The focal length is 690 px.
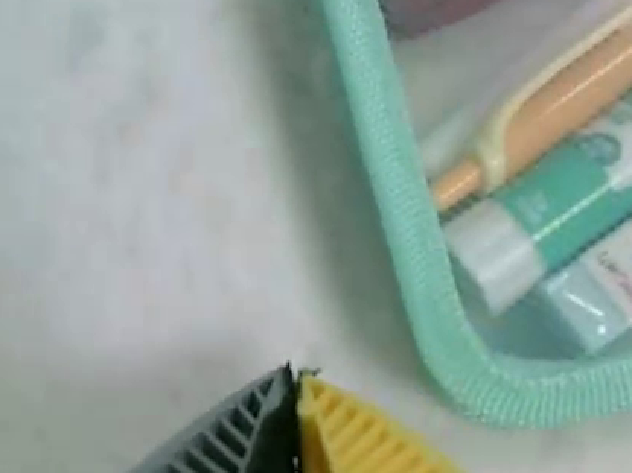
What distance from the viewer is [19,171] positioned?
0.178 metres

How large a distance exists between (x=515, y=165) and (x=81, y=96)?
11.0 centimetres

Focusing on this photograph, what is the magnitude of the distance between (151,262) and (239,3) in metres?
0.071

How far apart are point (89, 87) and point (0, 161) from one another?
29mm

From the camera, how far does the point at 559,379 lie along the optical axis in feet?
0.471

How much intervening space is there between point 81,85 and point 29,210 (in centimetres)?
3.5

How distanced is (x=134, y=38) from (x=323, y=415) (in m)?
0.116

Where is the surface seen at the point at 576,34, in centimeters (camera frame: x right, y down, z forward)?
(6.1, -4.7, 16.2)

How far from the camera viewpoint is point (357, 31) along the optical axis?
0.541ft

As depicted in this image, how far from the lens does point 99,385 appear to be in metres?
0.164

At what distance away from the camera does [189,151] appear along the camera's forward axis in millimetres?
175

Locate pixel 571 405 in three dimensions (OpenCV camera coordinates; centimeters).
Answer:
(5.4, 3.6, 14.3)

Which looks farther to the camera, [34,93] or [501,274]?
[34,93]

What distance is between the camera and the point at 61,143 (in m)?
0.179

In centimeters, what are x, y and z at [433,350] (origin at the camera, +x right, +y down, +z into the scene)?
(2.5, 2.5, 14.7)

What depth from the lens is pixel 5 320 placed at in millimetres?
170

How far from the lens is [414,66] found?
16.8 centimetres

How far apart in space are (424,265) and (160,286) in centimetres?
6.4

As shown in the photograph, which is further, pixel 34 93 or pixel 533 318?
pixel 34 93

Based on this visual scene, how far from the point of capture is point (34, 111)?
18.1 centimetres
